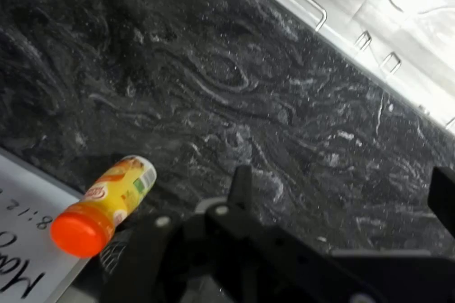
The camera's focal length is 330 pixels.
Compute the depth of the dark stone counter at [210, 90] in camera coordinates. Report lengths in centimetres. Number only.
47.0
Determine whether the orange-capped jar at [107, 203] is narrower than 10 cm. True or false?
true
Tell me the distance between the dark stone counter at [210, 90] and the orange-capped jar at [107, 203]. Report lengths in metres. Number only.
0.206
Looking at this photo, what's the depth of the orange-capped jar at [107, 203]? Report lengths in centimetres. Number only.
44.4
